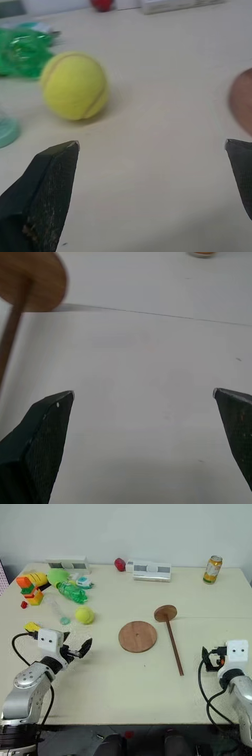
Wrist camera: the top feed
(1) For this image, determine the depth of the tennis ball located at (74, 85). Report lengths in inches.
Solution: 7.3
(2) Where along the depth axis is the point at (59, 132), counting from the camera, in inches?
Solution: 8.3
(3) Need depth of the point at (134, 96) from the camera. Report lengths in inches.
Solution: 9.4
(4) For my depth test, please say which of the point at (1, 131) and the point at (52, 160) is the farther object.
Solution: point at (1, 131)
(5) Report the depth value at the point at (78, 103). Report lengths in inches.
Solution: 7.6
